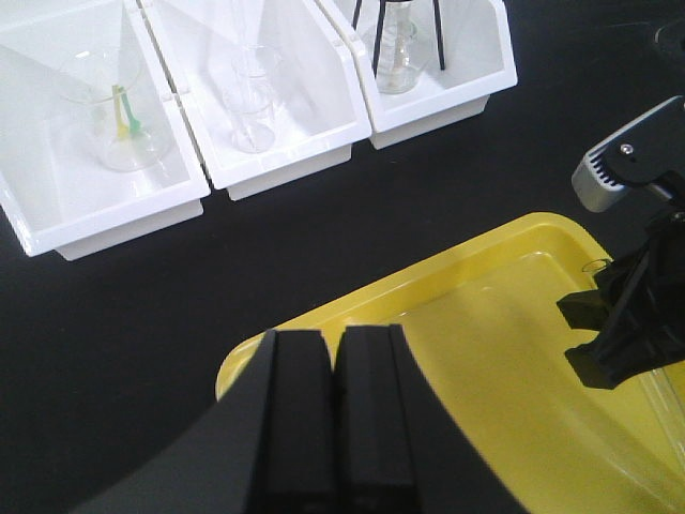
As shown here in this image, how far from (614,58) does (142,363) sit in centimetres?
60.1

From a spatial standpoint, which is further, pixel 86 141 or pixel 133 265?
pixel 86 141

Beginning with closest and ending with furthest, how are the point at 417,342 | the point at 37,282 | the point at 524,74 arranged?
the point at 417,342
the point at 37,282
the point at 524,74

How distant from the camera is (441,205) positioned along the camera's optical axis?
0.506 metres

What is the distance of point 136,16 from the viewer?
506mm

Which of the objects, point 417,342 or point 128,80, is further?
point 128,80

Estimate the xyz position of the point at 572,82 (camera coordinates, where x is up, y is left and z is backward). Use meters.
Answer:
(0.171, -0.269, -0.595)

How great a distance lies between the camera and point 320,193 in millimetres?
519

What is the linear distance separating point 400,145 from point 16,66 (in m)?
0.385

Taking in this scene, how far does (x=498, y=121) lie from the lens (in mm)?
565

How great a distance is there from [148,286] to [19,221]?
0.369 ft

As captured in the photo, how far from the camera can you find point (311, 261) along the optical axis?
47.5 centimetres

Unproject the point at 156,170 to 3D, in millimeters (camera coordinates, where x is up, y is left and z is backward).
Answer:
(66, 178, -535)

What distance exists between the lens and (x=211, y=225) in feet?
1.647

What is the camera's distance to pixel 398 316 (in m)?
0.441

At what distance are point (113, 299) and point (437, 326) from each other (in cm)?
28.0

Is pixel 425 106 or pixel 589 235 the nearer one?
pixel 589 235

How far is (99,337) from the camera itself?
1.455ft

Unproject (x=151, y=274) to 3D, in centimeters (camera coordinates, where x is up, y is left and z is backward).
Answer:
(-3.5, 16.2, -47.5)

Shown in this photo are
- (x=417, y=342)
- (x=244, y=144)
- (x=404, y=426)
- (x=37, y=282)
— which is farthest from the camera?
(x=244, y=144)

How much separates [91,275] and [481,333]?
34.4 cm

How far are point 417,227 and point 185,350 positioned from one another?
0.232m

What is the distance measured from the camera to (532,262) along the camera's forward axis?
18.30 inches
